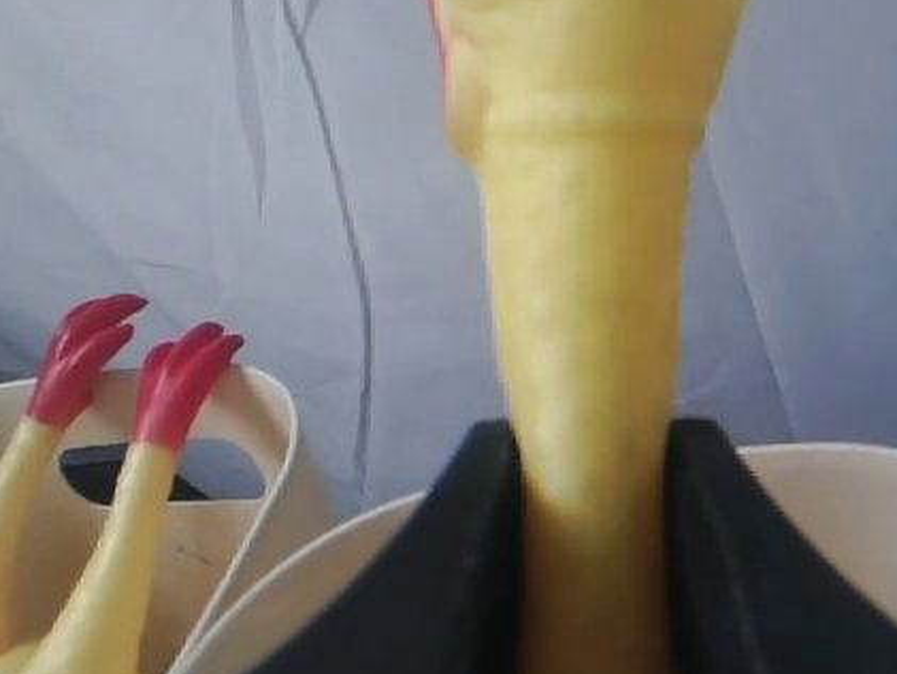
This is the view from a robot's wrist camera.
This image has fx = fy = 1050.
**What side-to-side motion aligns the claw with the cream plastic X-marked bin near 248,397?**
95 millimeters left

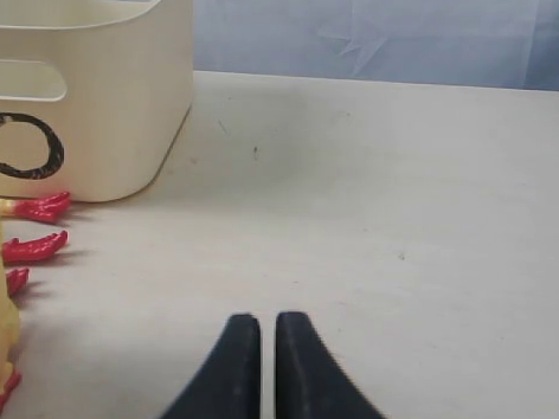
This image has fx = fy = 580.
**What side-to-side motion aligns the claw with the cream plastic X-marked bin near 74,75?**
120 millimeters left

